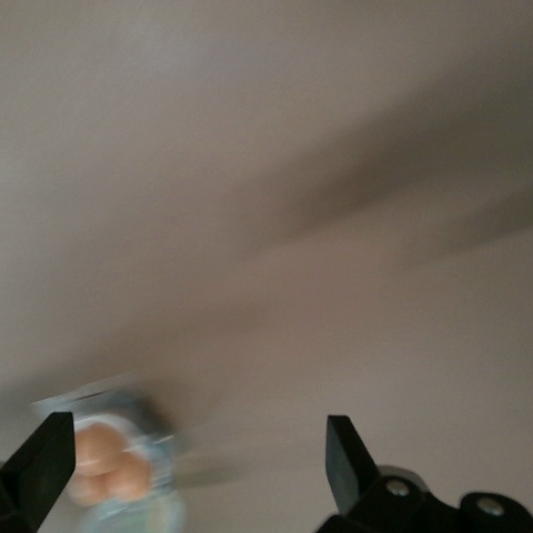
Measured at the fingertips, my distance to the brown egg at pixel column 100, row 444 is twenty-five centimetres.
